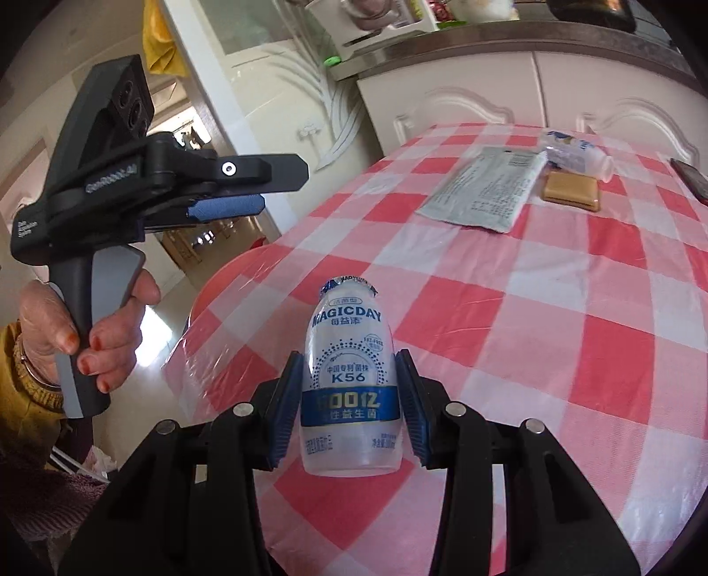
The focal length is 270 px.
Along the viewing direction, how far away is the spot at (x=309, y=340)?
Approximately 11.5 cm
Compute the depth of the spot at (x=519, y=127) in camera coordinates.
Approximately 33.9 cm
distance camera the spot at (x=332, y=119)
Approximately 58.0 cm
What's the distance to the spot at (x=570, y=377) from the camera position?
Approximately 9.7 cm
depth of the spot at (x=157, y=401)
Approximately 104.2 cm
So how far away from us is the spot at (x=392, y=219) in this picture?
Approximately 26.1 cm
